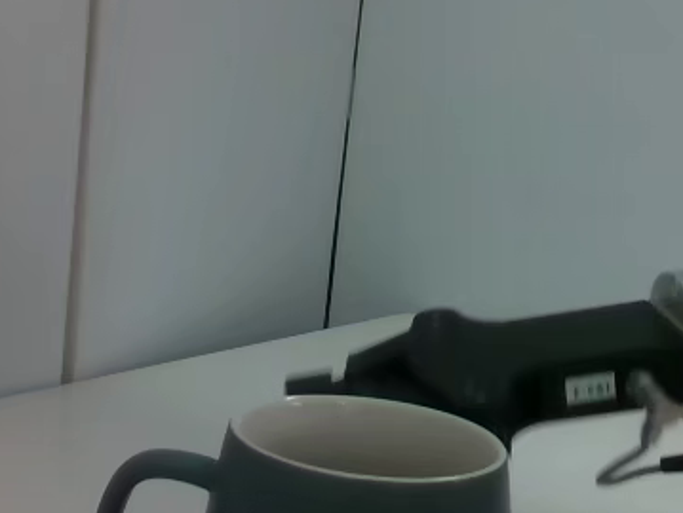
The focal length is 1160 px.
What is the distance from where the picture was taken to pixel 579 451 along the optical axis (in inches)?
25.38

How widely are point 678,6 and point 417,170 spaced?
22.9 centimetres

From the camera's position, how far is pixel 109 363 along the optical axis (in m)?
0.702

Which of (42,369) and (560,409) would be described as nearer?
(560,409)

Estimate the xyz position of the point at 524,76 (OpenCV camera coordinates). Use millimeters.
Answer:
(140, -138, 894)

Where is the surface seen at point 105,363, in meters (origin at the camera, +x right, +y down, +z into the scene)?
(-0.143, 0.065, 0.700)

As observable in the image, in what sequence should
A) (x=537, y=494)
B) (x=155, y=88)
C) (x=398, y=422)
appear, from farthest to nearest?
1. (x=155, y=88)
2. (x=537, y=494)
3. (x=398, y=422)

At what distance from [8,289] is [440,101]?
420mm

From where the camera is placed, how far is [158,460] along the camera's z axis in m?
0.333

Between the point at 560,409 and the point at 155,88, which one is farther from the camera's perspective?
the point at 155,88

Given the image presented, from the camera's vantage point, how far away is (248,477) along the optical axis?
0.301 m

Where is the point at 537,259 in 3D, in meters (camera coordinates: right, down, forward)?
(0.153, 0.002, 0.910)

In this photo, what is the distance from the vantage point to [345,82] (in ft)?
3.011

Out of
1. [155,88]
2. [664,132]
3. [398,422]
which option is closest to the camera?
[398,422]

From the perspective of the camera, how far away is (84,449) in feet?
1.853

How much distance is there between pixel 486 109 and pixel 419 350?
0.508 meters

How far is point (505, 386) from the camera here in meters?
0.419

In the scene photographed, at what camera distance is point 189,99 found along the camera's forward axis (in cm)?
73.0

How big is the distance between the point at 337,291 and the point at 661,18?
333mm

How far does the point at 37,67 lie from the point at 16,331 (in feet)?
0.470

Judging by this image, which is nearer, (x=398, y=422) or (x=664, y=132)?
(x=398, y=422)

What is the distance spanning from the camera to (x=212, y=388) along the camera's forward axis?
70.3 centimetres

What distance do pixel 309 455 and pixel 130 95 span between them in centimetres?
37.1
